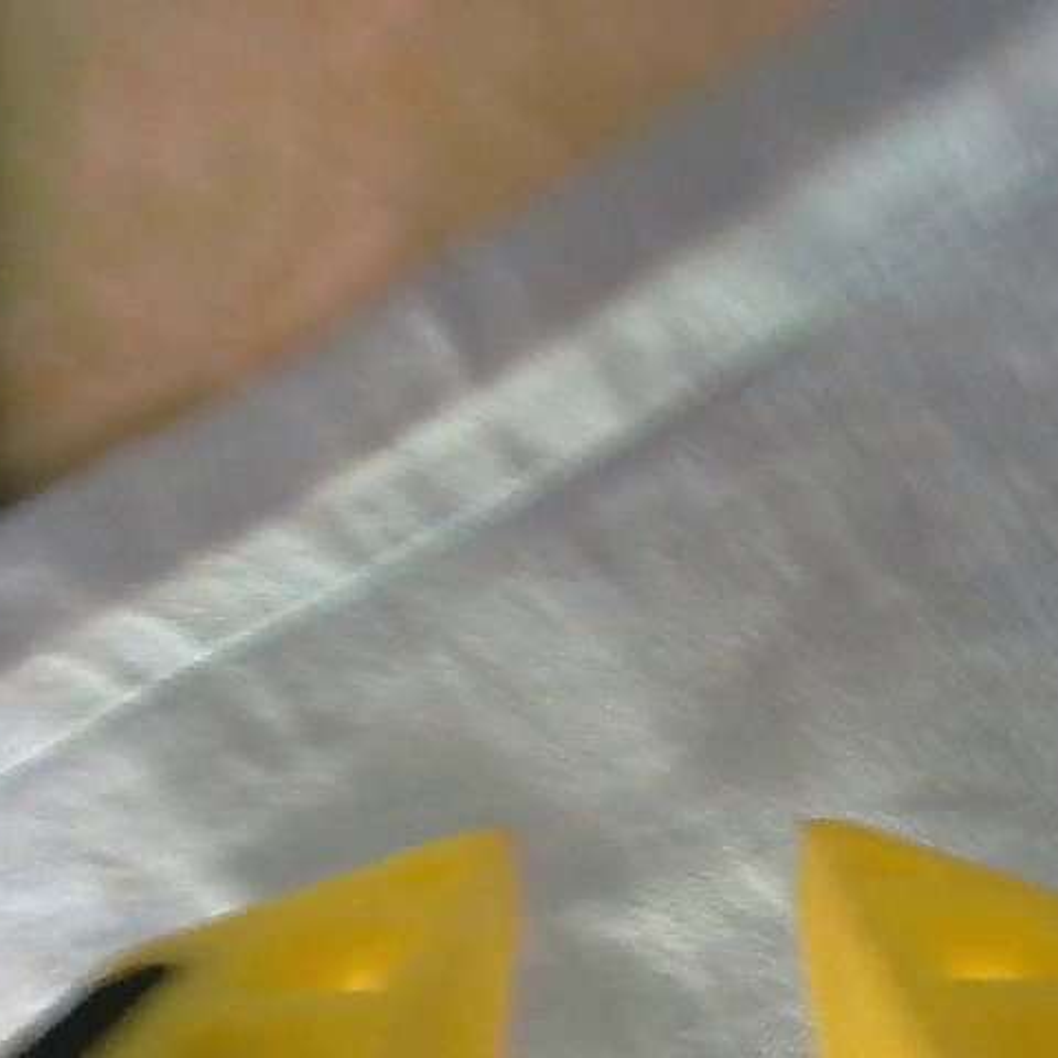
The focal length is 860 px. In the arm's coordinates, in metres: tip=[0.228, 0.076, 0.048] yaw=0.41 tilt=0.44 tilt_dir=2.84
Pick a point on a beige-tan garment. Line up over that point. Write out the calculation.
Beige-tan garment: at (210, 175)
Spot straight below the gripper: (748, 725)
Offset right in the picture: about -0.094 m
Offset up in the picture: about 0.092 m
Picture right, in the arm's axes = (cos(yaw), sin(yaw)) = (cos(0.41), sin(0.41)) = (0.917, 0.399)
Picture up, in the arm's axes = (-sin(yaw), cos(yaw)) = (-0.399, 0.917)
Move = offset right * picture right + offset up * picture up = -0.094 * (0.917, 0.399) + 0.092 * (-0.399, 0.917) = (-0.123, 0.047) m
Target = tip + move = (0.228, 0.076) + (-0.123, 0.047) = (0.105, 0.123) m
Distance to move = sqrt((-0.123)^2 + 0.047^2) = 0.132 m
Lined up before moving (within 0.02 m)? 0.132 >= 0.02, so no
